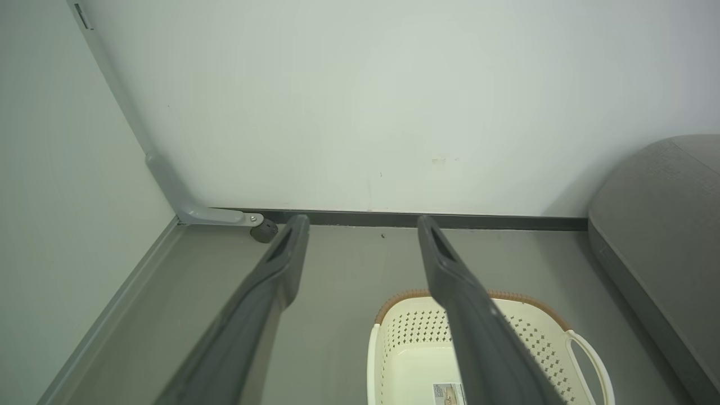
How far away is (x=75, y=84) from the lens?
0.41 m

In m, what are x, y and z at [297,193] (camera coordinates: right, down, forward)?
(-0.157, -0.053, 0.672)

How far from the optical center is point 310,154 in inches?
23.53

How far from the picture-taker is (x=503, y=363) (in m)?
0.06

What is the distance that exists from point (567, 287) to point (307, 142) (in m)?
0.67

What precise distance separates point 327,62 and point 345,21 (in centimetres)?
7.1

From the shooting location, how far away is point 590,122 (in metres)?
0.53

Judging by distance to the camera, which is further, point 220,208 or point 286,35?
point 220,208

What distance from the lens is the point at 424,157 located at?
1.951 ft

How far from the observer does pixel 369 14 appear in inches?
16.76

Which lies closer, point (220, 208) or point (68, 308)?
point (68, 308)

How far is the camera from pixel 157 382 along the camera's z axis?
0.46 meters

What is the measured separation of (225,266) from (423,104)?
563mm

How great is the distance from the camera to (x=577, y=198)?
0.65 meters

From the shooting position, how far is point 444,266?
0.293 feet

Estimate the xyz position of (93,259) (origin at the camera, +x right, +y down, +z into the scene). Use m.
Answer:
(-0.467, 0.077, 0.451)

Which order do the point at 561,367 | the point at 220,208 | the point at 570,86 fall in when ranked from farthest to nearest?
the point at 220,208
the point at 570,86
the point at 561,367

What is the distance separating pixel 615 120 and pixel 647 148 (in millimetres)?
88

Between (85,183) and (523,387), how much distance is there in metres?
0.63

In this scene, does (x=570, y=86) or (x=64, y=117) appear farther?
(x=570, y=86)

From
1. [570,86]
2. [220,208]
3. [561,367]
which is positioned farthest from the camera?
[220,208]

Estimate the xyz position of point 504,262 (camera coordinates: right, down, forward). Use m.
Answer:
(0.346, 0.115, 0.652)

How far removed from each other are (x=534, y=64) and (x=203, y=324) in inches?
30.97
